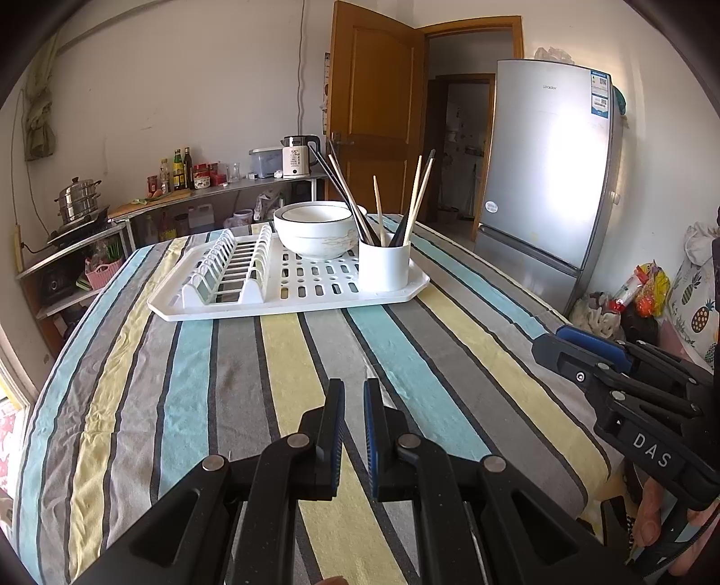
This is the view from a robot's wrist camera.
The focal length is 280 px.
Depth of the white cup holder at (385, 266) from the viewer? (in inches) 13.3
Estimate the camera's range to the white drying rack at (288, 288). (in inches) 14.3
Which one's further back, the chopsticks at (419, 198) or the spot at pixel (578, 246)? spot at pixel (578, 246)
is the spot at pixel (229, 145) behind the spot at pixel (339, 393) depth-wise Yes
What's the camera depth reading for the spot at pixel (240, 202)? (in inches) 62.0
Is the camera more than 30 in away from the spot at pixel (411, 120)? Yes
